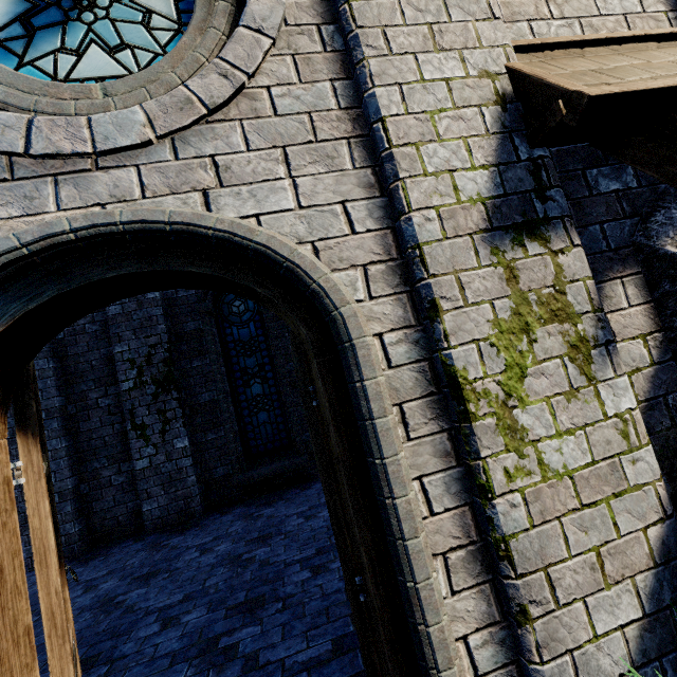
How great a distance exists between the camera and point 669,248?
213 centimetres

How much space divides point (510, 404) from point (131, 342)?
271 inches

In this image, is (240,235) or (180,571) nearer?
(240,235)

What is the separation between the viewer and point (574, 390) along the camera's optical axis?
177cm

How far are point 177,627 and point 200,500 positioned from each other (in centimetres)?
340

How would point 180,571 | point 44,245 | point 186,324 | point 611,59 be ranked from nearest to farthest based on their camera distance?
1. point 44,245
2. point 611,59
3. point 180,571
4. point 186,324

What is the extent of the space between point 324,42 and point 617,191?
6.93ft

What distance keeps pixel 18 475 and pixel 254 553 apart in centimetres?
326

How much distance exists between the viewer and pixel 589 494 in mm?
1696

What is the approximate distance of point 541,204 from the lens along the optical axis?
1913 millimetres

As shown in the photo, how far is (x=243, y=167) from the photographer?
1804 millimetres

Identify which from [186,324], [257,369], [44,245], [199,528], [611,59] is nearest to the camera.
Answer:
[44,245]

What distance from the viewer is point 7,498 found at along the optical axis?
1747mm

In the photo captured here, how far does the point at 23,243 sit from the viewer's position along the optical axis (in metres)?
1.47

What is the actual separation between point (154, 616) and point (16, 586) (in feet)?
8.03

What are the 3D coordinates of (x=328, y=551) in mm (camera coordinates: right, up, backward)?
(-116, -2452, -3895)

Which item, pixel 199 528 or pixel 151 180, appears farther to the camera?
pixel 199 528

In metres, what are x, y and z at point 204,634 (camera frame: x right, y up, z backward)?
(-1.19, -2.62, -3.00)

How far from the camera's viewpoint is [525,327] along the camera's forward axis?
178 centimetres

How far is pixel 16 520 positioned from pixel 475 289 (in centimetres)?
269

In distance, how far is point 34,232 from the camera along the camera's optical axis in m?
1.48

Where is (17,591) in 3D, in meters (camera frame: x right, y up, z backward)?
(-1.59, -1.26, -1.68)

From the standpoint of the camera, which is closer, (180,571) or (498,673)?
(498,673)
